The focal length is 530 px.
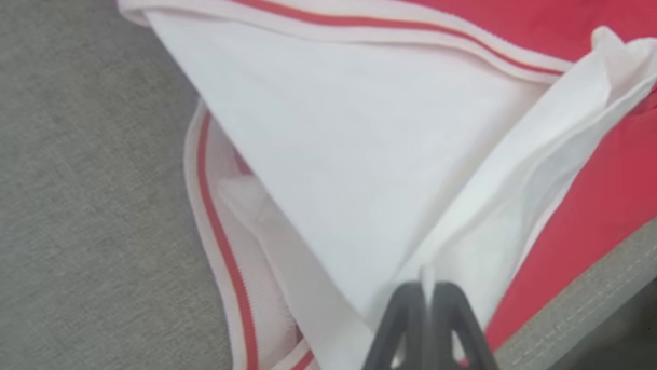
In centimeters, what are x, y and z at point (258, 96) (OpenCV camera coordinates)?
(-1.7, -2.2, 14.8)

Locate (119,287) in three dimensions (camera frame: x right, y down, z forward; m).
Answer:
(-0.062, 0.032, 0.172)

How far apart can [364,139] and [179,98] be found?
6.9cm

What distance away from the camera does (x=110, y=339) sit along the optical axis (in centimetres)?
16.9

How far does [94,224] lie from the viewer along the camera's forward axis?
174 mm

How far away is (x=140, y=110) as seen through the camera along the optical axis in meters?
0.184

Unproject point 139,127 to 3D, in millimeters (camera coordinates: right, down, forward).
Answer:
(-57, -17, 183)

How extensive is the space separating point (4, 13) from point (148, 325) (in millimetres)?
101

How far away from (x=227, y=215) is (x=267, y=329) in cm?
3.8

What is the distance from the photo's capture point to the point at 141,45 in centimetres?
18.9

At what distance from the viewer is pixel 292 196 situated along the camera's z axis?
13.7 cm

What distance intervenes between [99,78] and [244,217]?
0.201ft

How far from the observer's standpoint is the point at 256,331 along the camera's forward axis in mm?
172

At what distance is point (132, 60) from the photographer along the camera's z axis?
0.614 ft

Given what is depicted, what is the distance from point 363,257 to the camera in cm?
13.0

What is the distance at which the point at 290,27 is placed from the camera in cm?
16.0

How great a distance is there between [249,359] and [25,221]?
0.247 ft

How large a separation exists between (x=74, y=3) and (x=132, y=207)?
65 millimetres
